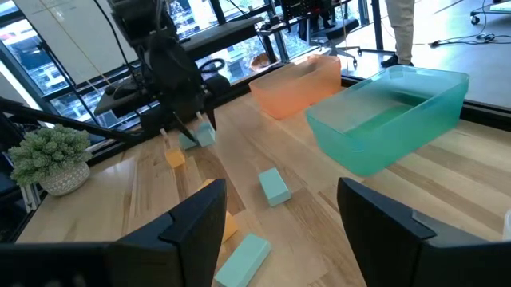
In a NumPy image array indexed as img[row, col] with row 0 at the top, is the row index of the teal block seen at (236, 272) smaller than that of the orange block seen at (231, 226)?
no
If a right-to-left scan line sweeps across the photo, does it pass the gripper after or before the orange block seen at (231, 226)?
before
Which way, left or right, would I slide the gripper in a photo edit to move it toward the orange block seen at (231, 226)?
left
